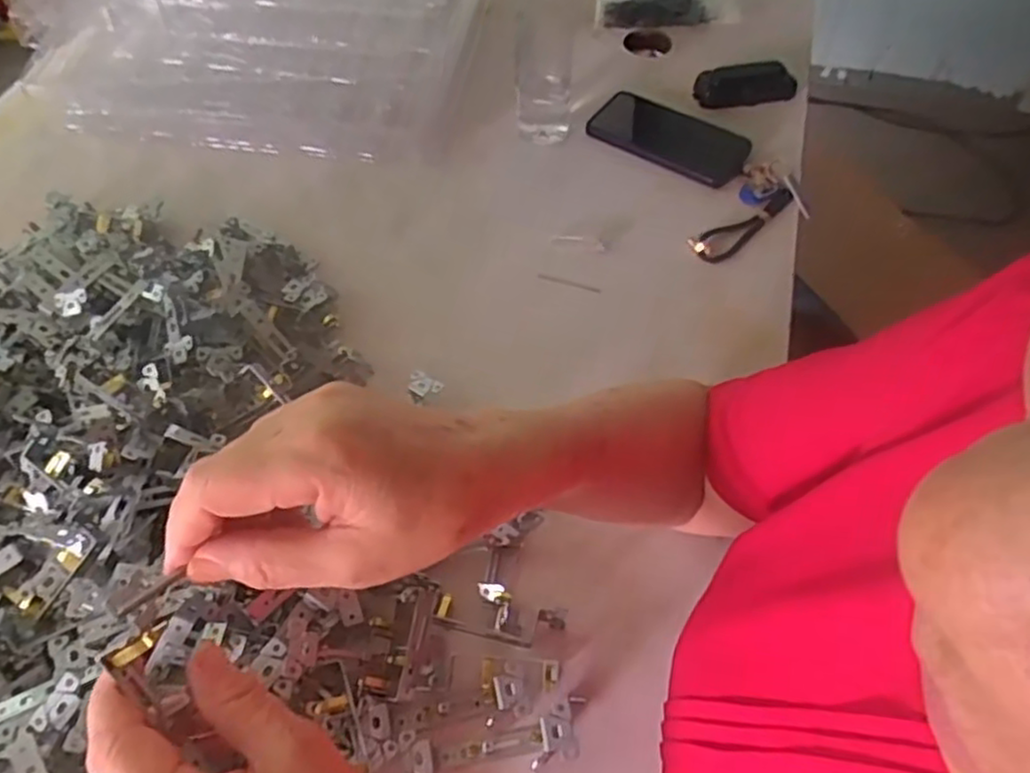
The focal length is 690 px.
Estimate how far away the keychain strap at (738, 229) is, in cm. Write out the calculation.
Edge pixels: (696, 256), (793, 200)
True span ~ 11.0 cm
Span in pixels = sqrt((793 - 696)**2 + (256 - 200)**2) = 112 px
Distance = focal length * true span / span in pixels = 690 * 11.0 / 112 = 67.8 cm
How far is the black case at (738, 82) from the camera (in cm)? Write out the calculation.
Edge pixels: (693, 91), (796, 79)
True span ~ 11.7 cm
Span in pixels = sqrt((796 - 693)**2 + (91 - 79)**2) = 104 px
Distance = focal length * true span / span in pixels = 690 * 11.7 / 104 = 77.6 cm
